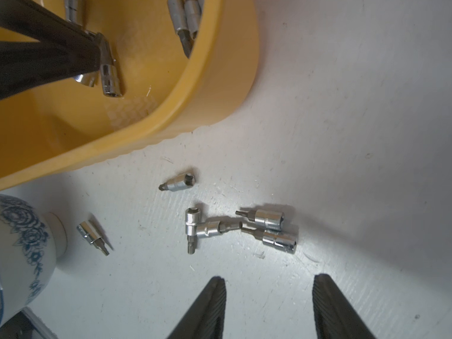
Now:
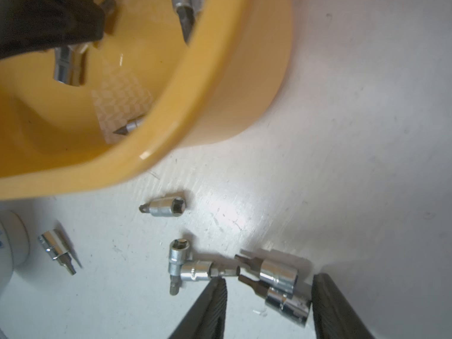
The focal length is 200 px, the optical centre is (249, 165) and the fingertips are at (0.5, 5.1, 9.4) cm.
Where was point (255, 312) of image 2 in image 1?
[256, 257]
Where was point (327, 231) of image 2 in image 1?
[302, 180]
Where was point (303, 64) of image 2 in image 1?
[270, 60]
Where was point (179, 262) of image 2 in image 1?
[193, 224]
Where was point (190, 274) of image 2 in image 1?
[203, 232]
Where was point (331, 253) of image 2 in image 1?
[306, 197]
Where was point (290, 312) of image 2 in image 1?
[281, 244]
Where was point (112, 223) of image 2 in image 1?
[137, 206]
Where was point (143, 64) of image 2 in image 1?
[153, 75]
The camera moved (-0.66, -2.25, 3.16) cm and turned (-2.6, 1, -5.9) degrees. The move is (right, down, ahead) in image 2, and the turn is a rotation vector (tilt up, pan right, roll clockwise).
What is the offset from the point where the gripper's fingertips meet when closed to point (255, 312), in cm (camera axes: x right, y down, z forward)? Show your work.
Match in image 1: (256, 257)
Lens distortion: small
Without the rotation = (256, 257) rotated by (2.6, -1, 5.9) degrees = (244, 246)
Disparity in y = 246 - 312 = -66 px
Pixels from centre = 246 - 165 = 81 px
Depth = (focal length × move down - pixels from centre × move ahead) / disparity = (200 × (-2.25) - 81 × 3.16) / (-66) = (-450 - 255.96) / (-66) = -705.96 / (-66) = 10.7 cm
Right of the camera ≈ 0.3 cm
Down from the camera ≈ 7.4 cm
Offset = (right, down, depth) - fingertips = (0.3, 7.4, 10.7) - (0.5, 5.1, 9.4) = (-0.2, 2.3, 1.3) cm
Between the fingers? no
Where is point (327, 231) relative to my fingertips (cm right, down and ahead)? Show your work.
Match in image 1: (302, 180)
Lens distortion: small
Without the rotation = (302, 180) rotated by (2.6, -1, 5.9) degrees = (297, 176)
Disparity in y = 176 - 231 = -55 px
Pixels from centre = 176 - 165 = 11 px
Depth = (focal length × move down - pixels from centre × move ahead) / disparity = (200 × (-2.25) - 11 × 3.16) / (-55) = (-450 - 34.76) / (-55) = -484.76 / (-55) = 8.8 cm
Right of the camera ≈ 3.4 cm
Down from the camera ≈ 2.7 cm
Offset = (right, down, depth) - fingertips = (3.4, 2.7, 8.8) - (0.5, 5.1, 9.4) = (2.9, -2.4, -0.6) cm
Between the fingers? no
